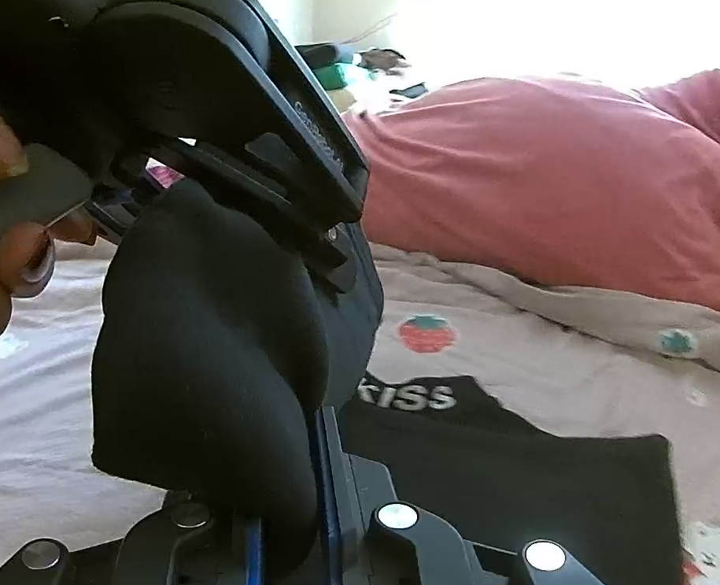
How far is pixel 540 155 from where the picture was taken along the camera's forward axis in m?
0.494

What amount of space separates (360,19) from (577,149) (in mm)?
2588

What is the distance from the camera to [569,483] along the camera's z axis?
243 mm

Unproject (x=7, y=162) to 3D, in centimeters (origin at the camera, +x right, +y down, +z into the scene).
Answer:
(-7.0, -2.7, 7.5)

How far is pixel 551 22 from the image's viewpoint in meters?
2.217

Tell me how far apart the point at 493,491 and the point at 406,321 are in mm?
245

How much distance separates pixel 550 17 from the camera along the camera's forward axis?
7.249 feet

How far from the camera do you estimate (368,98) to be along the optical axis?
1923 millimetres

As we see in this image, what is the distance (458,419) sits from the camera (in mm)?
320

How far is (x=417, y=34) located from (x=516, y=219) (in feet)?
8.060

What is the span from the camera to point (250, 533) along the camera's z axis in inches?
2.96

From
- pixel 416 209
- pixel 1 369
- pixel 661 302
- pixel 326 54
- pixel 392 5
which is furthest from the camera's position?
pixel 392 5

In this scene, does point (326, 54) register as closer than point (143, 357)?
No

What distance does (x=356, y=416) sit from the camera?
1.032ft

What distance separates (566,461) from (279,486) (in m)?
0.237

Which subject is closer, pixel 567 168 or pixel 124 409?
pixel 124 409

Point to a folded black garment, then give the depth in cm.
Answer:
[548, 494], 24.0 cm

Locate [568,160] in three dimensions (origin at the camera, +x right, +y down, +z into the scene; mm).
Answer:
(230, -142, 479)
